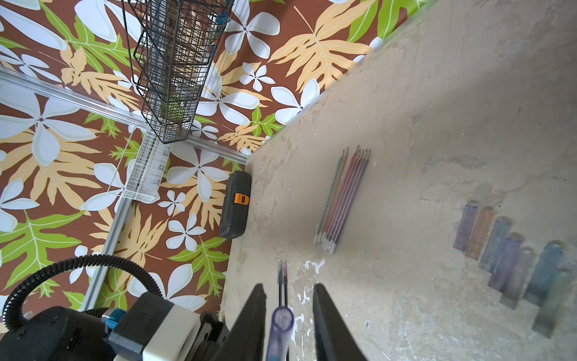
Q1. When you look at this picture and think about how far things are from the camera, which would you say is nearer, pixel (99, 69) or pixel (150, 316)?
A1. pixel (150, 316)

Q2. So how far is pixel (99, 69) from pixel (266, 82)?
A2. roughly 49.6 centimetres

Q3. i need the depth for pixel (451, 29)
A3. roughly 28.9 centimetres

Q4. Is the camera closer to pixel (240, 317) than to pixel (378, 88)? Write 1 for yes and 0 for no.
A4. 1

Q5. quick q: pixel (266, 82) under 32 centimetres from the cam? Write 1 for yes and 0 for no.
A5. 0

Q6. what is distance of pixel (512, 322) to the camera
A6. roughly 17.8 centimetres

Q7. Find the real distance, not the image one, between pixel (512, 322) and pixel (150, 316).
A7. roughly 29.9 centimetres

